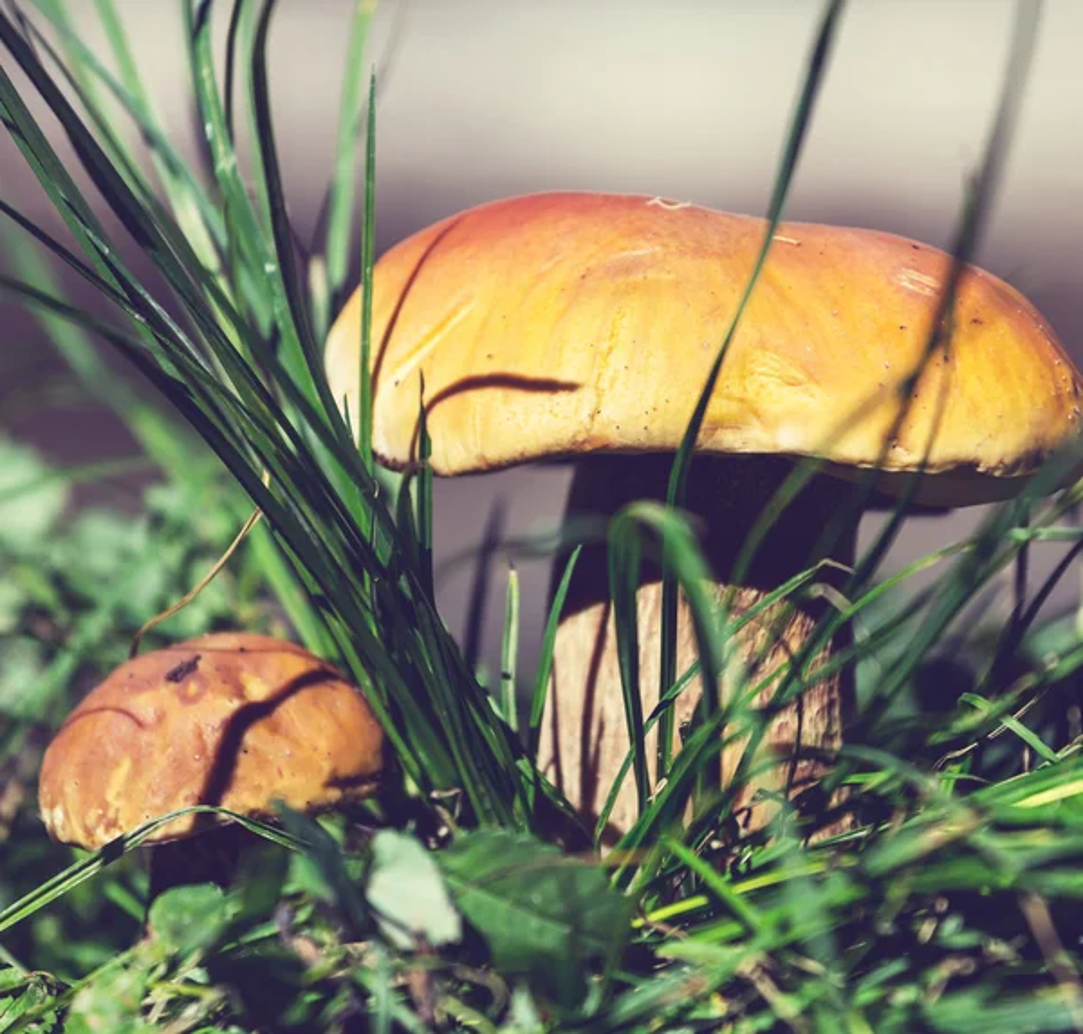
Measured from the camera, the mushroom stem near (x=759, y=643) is 11 inches away.
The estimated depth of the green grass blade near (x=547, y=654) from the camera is 11 inches.
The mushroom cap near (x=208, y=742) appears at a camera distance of 10 inches.
